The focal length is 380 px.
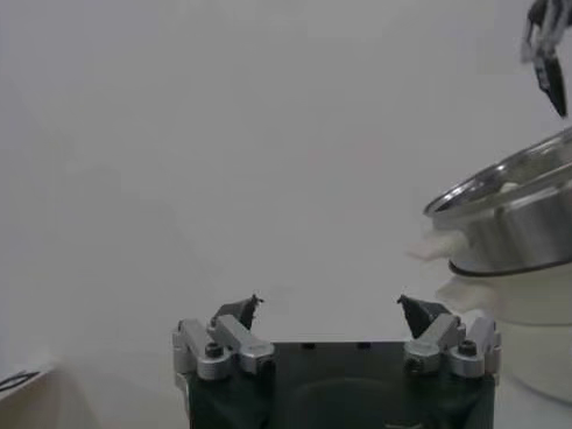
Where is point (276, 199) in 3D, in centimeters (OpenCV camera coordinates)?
(-1.5, -2.6, 69.9)

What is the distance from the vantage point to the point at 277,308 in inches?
27.85

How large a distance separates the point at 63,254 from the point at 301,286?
1.407 feet

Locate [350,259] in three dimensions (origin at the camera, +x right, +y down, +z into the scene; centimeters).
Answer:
(11.9, 8.3, 70.3)

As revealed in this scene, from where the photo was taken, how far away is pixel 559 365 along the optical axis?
0.319 metres

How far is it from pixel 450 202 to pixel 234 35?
0.476 m

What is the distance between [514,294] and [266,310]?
0.462 metres

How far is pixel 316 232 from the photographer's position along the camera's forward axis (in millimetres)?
702

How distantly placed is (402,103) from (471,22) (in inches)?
7.92

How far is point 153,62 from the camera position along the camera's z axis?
2.251ft

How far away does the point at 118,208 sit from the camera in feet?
2.297

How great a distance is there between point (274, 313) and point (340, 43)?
19.88 inches

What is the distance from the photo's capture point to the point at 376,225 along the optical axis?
2.299ft

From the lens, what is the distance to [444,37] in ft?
2.268

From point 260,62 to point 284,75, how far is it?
0.160 ft

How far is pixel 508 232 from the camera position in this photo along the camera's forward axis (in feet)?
1.020

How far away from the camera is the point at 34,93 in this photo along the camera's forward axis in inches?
27.10

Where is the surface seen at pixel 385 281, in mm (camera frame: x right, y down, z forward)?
(185, 125, 704)
